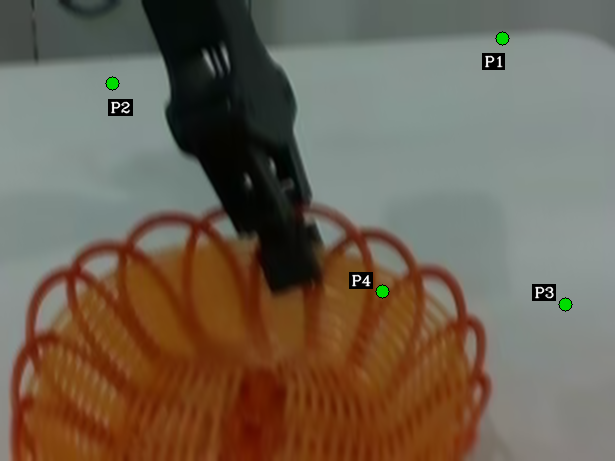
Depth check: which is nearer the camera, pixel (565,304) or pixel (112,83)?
pixel (565,304)
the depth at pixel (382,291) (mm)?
431 mm
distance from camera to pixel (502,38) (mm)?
841 mm
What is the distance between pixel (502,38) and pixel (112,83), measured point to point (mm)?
270 mm
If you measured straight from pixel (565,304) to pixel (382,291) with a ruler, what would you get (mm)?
127 mm
